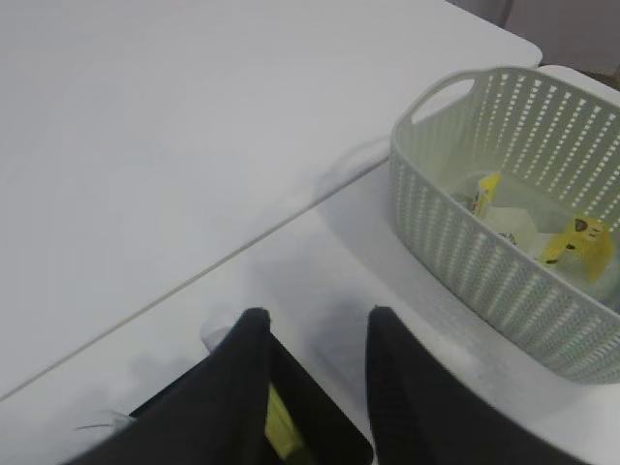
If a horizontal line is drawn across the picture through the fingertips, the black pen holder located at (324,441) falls below it.
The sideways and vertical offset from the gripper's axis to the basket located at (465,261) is 9 centimeters right and 6 centimeters down.
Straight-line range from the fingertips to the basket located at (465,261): 20 centimeters.
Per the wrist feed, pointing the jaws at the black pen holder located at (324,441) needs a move down.
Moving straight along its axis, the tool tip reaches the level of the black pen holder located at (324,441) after 6 centimeters.
